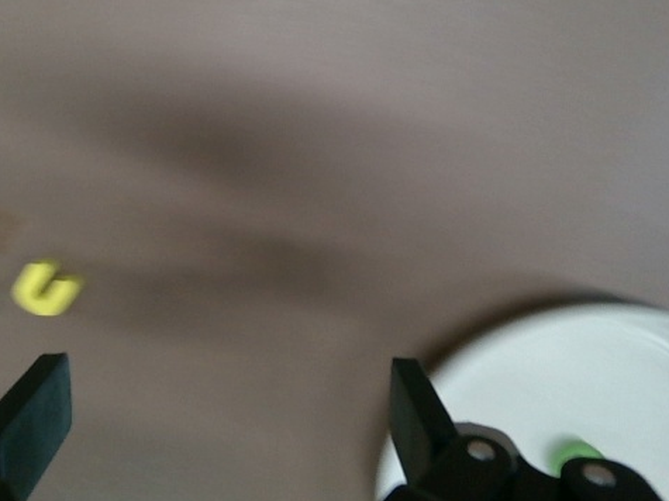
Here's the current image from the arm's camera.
Which way is the beige plate @ (604, 380) from the gripper, left or right? -> right
Vertically, in the tool's frame, how far is it from the tool tip's line to the beige plate @ (604, 380) in cm? -> down: 5.7
